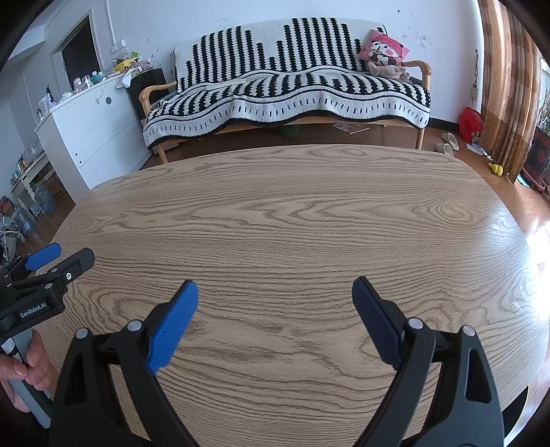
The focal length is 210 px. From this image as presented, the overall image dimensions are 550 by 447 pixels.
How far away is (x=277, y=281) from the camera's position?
0.224m

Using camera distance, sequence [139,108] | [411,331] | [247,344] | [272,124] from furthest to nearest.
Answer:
[139,108]
[272,124]
[247,344]
[411,331]

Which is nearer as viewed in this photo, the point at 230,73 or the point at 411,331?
the point at 411,331

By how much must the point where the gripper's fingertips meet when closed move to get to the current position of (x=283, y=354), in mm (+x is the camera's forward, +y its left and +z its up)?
(40, -6, -84)

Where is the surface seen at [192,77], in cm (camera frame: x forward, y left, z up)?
(117.6, 61.3, 108.2)

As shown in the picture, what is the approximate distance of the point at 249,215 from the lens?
0.300 metres

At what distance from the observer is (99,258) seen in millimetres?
282

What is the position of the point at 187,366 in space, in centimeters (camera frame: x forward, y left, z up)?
(16.6, 9.1, -14.4)

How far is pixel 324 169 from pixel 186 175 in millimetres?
279

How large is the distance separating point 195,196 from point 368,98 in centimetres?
91.3

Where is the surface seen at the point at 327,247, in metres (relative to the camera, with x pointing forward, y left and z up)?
(0.246, -0.062, -0.026)

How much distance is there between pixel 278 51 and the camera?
105.9 centimetres

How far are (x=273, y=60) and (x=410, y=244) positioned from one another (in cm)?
143.9

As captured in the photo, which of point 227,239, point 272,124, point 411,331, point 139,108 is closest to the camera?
point 411,331

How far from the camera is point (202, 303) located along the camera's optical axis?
0.706ft

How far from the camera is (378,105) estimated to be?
80.7 centimetres

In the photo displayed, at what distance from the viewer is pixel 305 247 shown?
0.821 ft

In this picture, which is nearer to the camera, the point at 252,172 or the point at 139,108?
the point at 252,172

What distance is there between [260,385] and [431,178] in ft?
1.362

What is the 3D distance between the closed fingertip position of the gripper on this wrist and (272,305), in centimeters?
9.0

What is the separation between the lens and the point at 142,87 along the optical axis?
1154mm

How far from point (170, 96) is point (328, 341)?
5.324 feet

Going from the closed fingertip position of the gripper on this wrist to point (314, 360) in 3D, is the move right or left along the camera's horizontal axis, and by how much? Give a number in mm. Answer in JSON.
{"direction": "right", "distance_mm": 34}

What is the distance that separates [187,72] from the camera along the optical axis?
1.155 meters

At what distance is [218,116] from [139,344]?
1.070 meters

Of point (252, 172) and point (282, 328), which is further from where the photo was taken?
point (252, 172)

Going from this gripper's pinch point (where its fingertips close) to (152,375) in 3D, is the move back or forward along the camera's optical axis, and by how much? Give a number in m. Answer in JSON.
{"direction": "back", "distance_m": 0.084}
